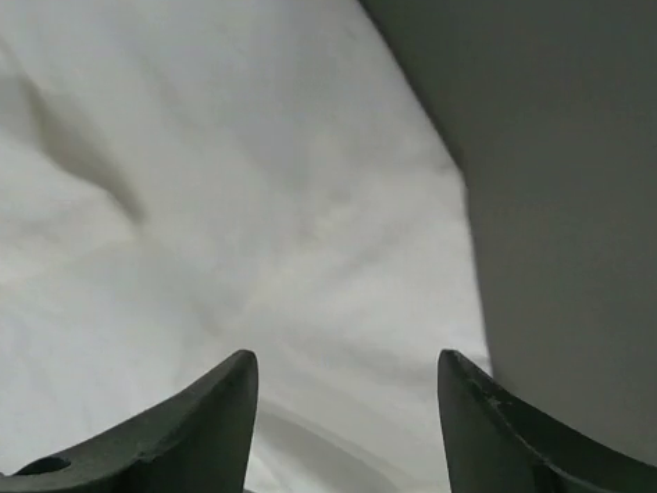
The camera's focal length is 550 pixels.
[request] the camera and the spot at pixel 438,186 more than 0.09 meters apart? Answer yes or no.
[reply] Yes
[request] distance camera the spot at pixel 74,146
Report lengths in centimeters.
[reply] 20.6
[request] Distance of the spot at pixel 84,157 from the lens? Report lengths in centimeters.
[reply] 20.7
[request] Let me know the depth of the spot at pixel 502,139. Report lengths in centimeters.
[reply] 17.7
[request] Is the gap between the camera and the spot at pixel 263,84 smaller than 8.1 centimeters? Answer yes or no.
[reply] No
